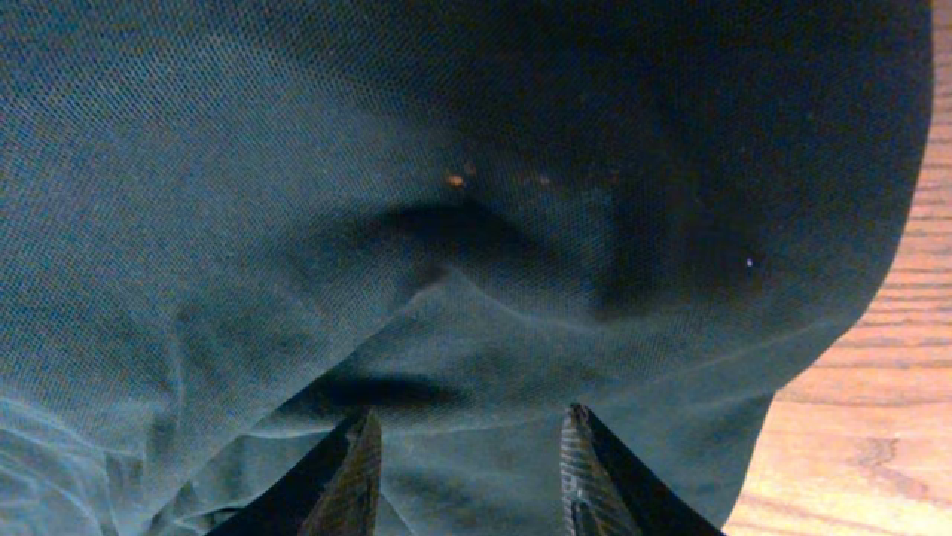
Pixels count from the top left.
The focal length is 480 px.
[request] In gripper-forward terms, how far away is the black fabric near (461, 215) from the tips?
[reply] About 4.0 centimetres.
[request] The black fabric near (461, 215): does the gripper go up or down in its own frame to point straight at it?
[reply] Up.
